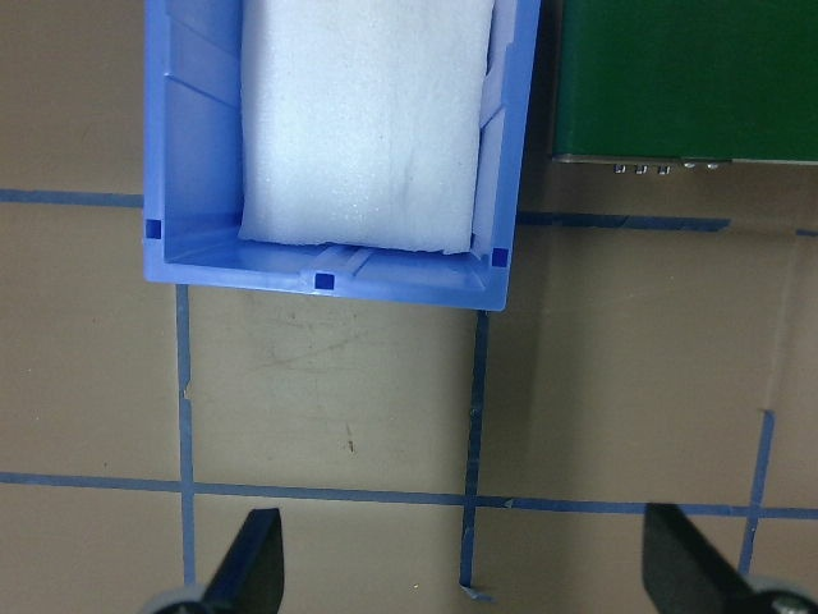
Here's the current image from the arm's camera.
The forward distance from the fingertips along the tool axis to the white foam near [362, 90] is 26.6 centimetres.
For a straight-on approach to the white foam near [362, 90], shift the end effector 4.9 centimetres left and 17.8 centimetres up.
